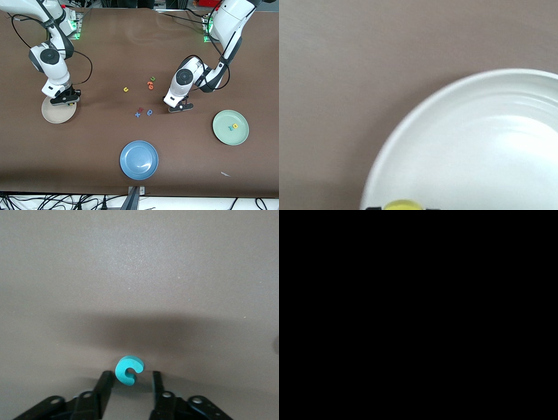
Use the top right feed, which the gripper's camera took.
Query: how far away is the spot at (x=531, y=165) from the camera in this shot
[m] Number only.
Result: 0.242
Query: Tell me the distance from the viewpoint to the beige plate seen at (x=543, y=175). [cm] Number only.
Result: 24.3
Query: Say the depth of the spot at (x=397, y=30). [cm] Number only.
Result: 23.7
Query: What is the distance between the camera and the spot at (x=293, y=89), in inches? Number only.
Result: 9.0
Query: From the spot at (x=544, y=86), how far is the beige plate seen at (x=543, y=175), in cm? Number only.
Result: 6.2
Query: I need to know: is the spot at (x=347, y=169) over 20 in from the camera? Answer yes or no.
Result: No
